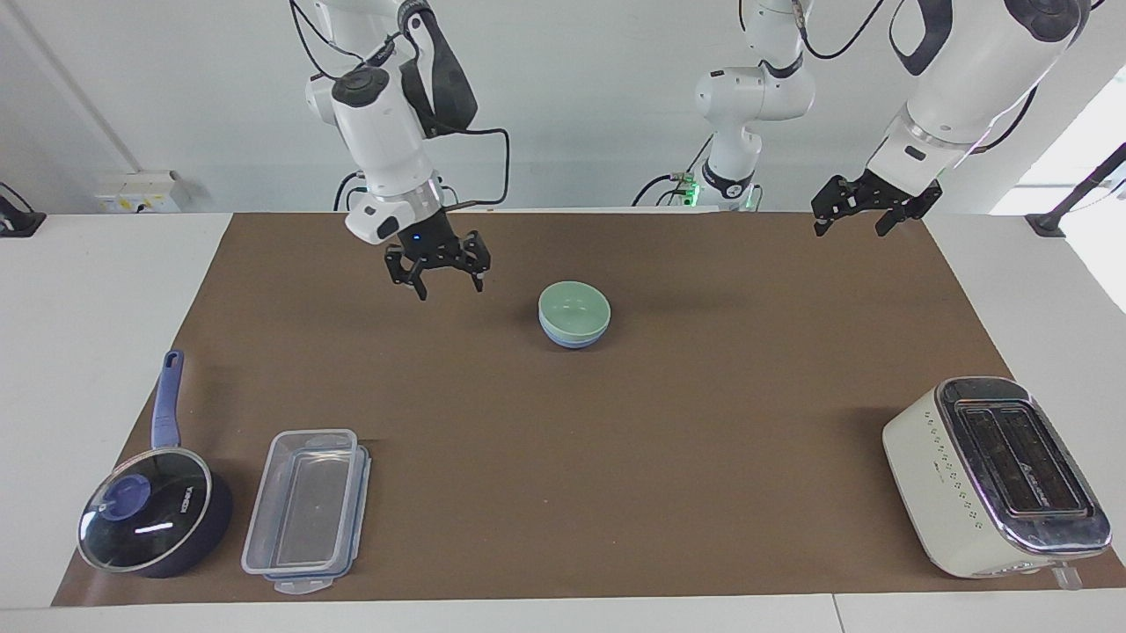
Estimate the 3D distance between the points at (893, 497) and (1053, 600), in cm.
24.0
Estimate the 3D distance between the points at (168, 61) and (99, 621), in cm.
148.9
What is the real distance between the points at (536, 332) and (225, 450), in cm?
56.6
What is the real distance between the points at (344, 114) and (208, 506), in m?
0.586
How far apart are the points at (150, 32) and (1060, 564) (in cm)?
222.7
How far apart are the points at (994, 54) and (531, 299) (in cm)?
78.5
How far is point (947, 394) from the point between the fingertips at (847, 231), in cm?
28.6
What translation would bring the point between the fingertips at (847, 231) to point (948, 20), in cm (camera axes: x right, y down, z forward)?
-3.0, -16.9, -24.6
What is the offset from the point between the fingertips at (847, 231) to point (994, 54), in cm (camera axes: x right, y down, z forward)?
-1.8, -11.6, -28.7
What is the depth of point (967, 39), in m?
0.511
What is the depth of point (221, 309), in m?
1.071
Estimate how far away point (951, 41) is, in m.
0.534
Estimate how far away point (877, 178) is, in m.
0.657
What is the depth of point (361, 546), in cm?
81.7
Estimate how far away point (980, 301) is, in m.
1.130
